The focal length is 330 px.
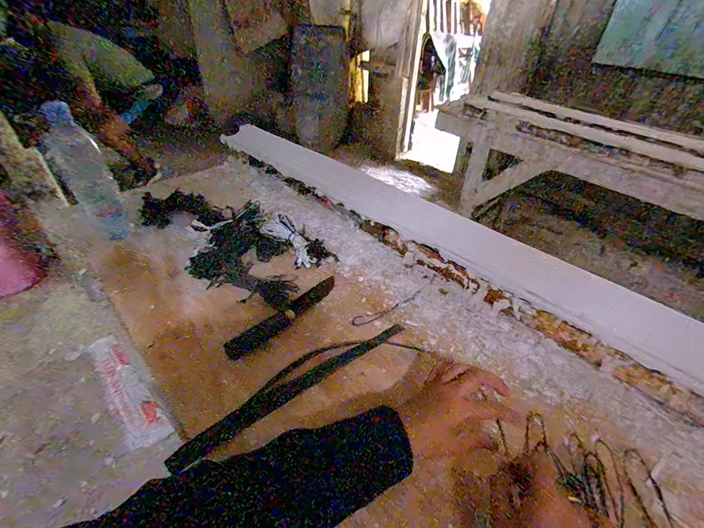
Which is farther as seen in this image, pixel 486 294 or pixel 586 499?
pixel 486 294

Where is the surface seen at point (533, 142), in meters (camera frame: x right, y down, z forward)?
(0.675, -0.452, 1.236)

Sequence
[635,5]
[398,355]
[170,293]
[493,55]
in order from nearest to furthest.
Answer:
1. [398,355]
2. [170,293]
3. [635,5]
4. [493,55]

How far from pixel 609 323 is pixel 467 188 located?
1125mm

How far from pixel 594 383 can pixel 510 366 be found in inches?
4.15

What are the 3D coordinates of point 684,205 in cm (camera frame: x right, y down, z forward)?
(99.7, -17.7, 99.6)

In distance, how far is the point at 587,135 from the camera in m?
1.170

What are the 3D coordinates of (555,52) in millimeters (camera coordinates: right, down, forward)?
(1074, -1117, 1755)

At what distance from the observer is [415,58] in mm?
2321

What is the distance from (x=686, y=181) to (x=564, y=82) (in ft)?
3.536

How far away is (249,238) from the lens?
2.021 ft

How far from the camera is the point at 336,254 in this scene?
0.651m

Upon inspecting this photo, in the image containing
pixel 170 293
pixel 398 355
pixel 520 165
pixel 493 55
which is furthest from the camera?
pixel 493 55

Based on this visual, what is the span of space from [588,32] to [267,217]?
6.528 feet

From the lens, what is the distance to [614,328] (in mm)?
440

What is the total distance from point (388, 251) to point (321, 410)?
339 mm

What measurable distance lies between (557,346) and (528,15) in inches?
74.65

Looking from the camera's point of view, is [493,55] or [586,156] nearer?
[586,156]

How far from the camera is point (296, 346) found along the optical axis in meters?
0.471

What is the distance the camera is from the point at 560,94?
1.790 meters

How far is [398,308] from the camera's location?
53.9cm

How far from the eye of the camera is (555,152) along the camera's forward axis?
1.194 m

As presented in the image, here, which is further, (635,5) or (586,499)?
(635,5)
